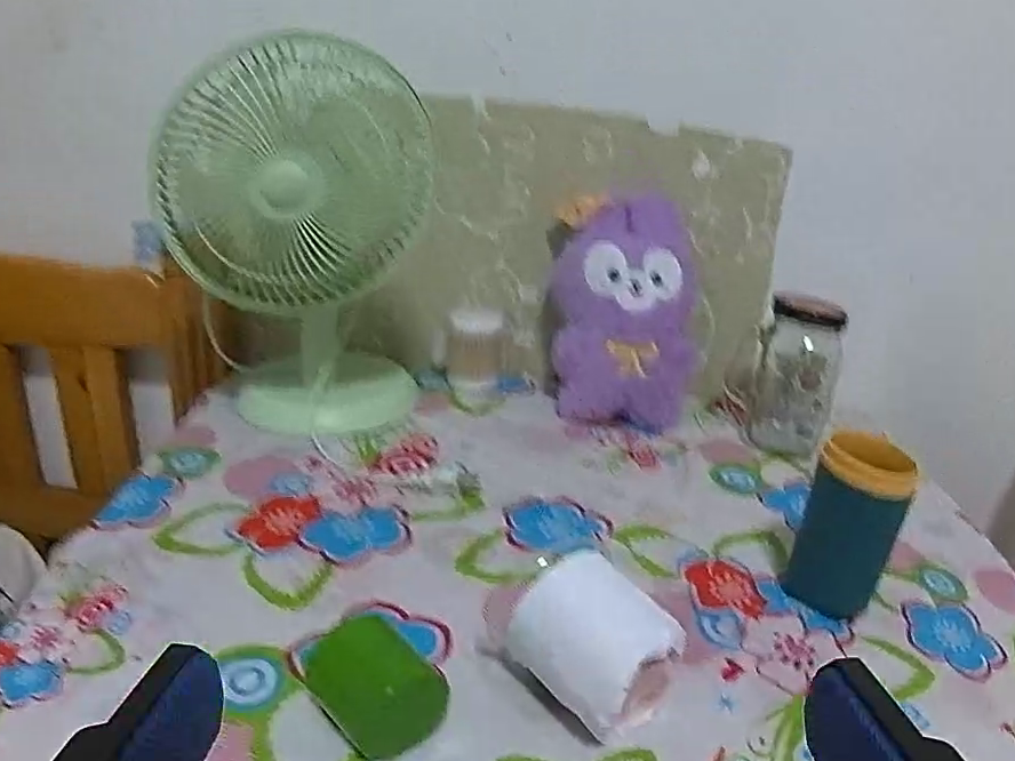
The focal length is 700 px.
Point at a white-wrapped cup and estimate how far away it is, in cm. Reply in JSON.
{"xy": [588, 630], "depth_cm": 30.4}
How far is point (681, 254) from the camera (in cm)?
64.2
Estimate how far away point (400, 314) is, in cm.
71.9
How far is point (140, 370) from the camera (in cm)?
72.3
